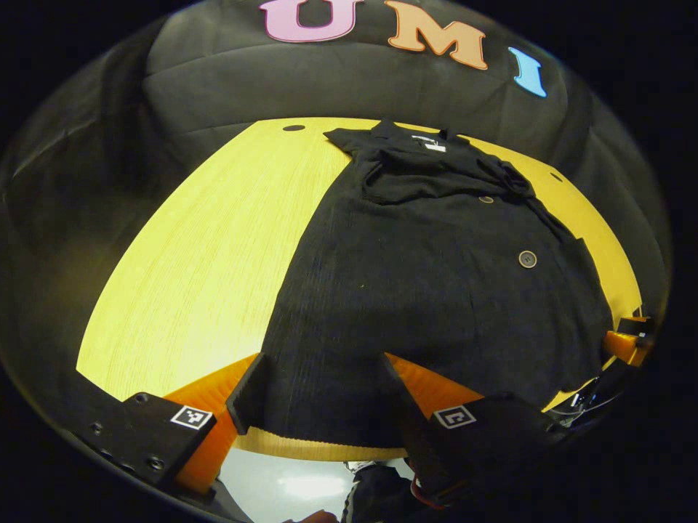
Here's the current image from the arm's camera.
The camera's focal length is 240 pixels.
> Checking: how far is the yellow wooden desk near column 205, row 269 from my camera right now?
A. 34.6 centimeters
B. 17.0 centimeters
B.
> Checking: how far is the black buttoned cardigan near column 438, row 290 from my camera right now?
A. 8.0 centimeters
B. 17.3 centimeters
B.
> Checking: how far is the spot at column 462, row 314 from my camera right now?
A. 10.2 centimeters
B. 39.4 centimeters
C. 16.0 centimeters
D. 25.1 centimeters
C.
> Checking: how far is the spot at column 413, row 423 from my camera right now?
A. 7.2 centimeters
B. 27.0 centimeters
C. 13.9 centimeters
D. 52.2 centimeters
A.
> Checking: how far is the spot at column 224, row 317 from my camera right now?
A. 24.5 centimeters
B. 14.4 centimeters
B.
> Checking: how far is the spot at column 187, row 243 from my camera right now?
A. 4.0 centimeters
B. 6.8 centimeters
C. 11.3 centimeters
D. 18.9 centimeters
D.
